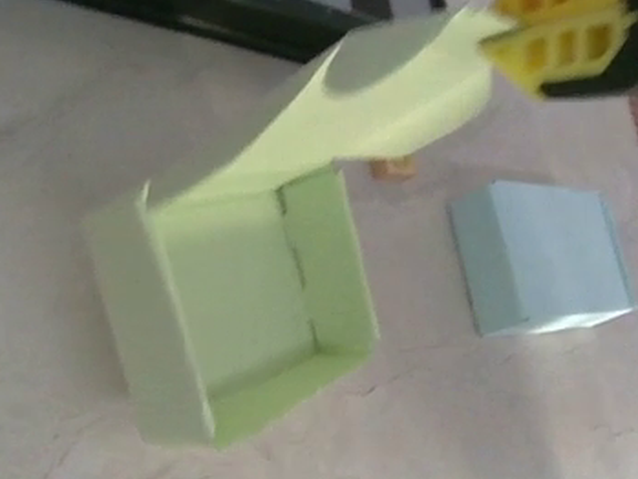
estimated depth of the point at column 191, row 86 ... 0.44 metres
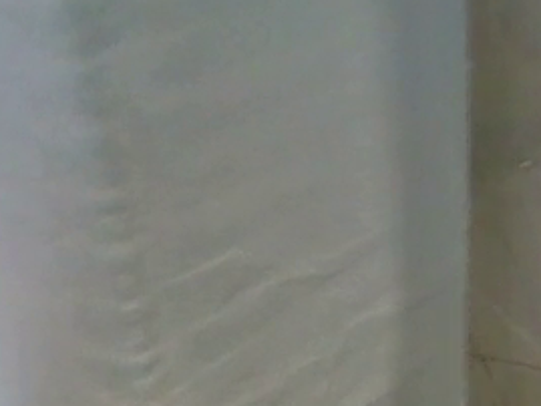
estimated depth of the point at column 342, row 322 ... 0.07 metres
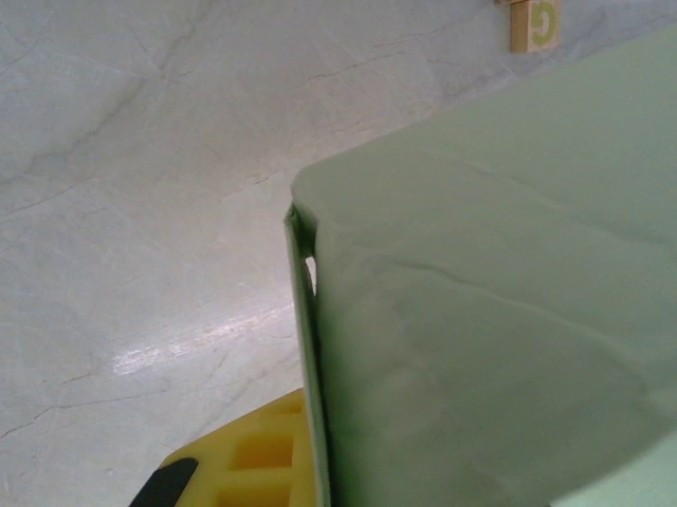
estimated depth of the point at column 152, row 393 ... 0.25 metres
